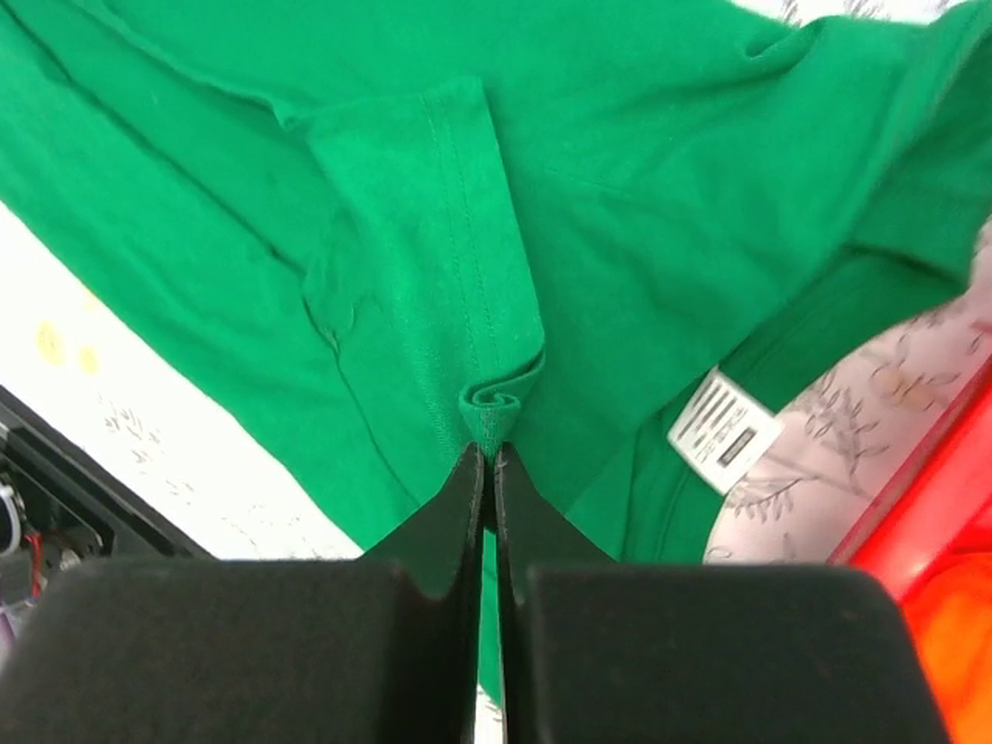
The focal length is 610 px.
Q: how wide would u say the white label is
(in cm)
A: The real width of the white label is roughly 3.1 cm.
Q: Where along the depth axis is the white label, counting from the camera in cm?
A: The scene depth at the white label is 21.7 cm.
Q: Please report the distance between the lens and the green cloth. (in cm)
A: The image puts the green cloth at a depth of 21.9 cm.
